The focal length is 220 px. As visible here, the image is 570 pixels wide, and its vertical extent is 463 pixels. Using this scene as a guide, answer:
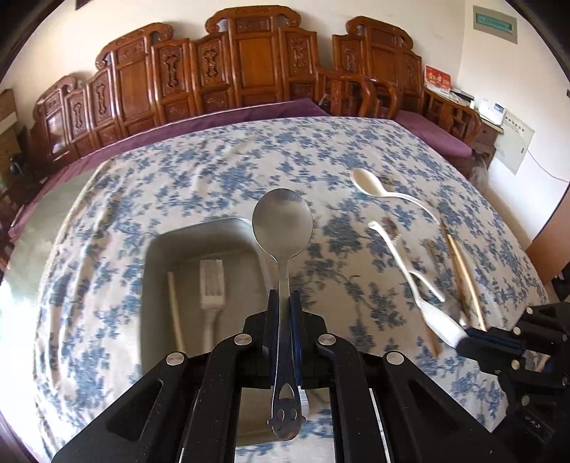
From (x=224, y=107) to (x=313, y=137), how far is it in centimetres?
82.0

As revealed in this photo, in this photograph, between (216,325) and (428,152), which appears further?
(428,152)

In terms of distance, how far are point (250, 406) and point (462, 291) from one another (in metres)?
0.293

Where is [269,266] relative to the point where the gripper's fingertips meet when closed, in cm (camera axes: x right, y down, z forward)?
(-1.7, -0.7, 12.0)

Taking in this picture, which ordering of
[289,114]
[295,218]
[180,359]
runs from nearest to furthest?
[180,359] → [295,218] → [289,114]

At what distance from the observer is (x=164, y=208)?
1.055 feet

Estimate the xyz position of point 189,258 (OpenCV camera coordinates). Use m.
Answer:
(-0.116, 0.019, 0.248)

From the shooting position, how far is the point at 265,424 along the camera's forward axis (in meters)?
0.146

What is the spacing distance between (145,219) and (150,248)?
14.1cm

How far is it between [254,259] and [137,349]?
0.177 m

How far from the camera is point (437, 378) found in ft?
0.516

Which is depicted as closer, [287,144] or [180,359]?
[180,359]

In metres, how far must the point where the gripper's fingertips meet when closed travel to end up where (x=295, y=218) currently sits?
0.056

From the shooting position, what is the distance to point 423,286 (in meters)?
0.230

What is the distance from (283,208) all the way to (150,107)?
1277 millimetres

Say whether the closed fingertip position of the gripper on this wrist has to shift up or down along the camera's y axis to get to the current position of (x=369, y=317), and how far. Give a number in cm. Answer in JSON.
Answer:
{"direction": "down", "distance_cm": 4.5}

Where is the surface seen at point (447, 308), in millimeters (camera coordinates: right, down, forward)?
(192, 78, 197)

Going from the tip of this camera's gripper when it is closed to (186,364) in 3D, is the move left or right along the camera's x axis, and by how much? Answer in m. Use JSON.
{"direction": "left", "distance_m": 0.035}

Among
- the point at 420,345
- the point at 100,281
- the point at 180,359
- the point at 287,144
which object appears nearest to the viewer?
the point at 180,359

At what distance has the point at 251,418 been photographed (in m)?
0.149

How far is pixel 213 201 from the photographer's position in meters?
0.324

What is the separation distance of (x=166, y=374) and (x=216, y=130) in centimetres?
60.2

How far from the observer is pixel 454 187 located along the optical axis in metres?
0.375

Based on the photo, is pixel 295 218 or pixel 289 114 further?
pixel 289 114

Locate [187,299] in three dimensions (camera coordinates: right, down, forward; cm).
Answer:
(-10.9, 6.4, 22.1)

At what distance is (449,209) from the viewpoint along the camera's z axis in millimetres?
325

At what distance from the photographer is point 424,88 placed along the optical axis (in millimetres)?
1020
